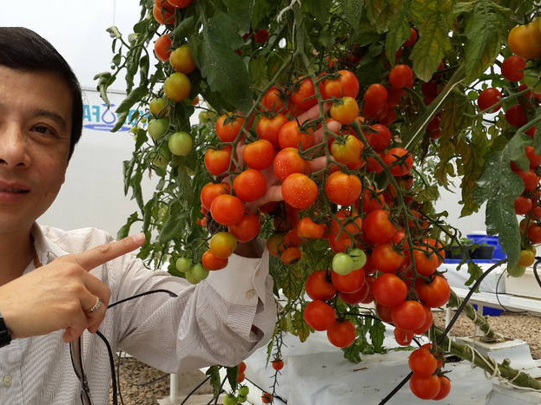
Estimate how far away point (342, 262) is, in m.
0.45
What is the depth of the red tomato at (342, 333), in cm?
60.2
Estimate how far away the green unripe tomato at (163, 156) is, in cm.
52.5
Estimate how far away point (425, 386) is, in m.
0.66
